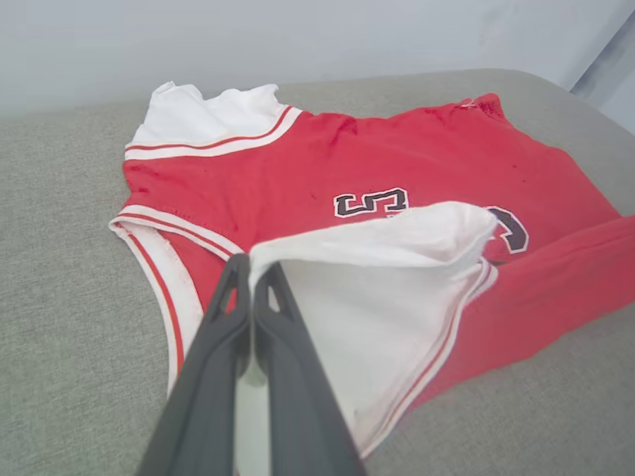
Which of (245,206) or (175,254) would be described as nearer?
(175,254)

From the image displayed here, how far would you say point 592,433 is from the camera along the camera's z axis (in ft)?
0.813

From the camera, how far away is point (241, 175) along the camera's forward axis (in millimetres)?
293

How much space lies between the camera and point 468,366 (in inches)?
9.45

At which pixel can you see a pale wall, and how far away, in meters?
(87, 36), 0.430 meters

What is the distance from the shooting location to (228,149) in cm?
30.6

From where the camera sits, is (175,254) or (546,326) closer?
(175,254)

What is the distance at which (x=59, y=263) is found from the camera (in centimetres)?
21.0

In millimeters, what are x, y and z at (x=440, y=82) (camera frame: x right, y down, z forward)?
(164, -210, 520)

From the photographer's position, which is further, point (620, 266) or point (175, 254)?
point (620, 266)

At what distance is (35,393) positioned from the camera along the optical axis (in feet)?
0.543

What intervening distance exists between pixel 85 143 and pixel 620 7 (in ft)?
4.100

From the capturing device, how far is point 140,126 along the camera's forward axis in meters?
0.302

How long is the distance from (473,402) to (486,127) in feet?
0.971

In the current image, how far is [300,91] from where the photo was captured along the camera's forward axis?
1.402 feet

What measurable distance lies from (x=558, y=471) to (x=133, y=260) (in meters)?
0.284

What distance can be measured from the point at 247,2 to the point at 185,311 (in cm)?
47.5

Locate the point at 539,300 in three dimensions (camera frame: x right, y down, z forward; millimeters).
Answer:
(150, 42, 270)
